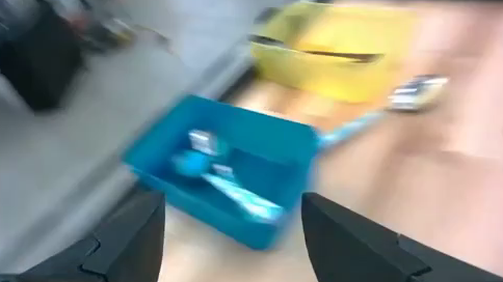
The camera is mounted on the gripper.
Q: The blue bin @ [273, 143] sideways from the fingers: how far? Reply in plain English.
A: About 7 cm right, I think.
Q: How far must the end effector move forward until its tips are level with the blue bin @ [273, 143]? Reply in plain English.
A: I'd say 26 cm.
